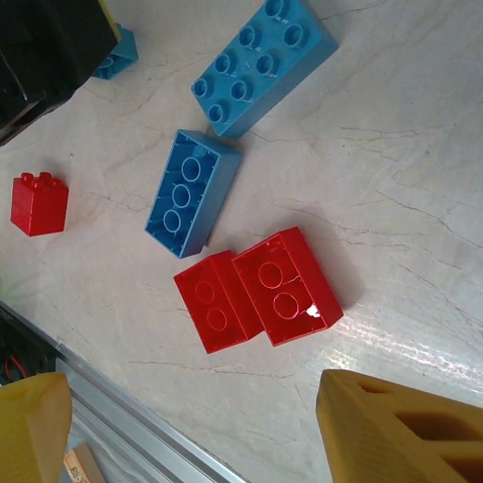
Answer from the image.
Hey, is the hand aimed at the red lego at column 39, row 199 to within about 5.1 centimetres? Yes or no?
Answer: no
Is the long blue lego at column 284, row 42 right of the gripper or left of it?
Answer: The long blue lego at column 284, row 42? right.
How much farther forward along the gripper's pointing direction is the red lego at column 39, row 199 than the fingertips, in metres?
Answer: Still 0.221 metres.
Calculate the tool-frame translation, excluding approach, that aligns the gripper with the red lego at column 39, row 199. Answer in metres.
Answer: Shift 0.116 metres left and 0.032 metres down.
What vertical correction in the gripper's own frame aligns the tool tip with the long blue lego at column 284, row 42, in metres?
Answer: It's 0.075 metres up.
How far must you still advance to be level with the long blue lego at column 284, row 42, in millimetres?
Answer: 117 millimetres.
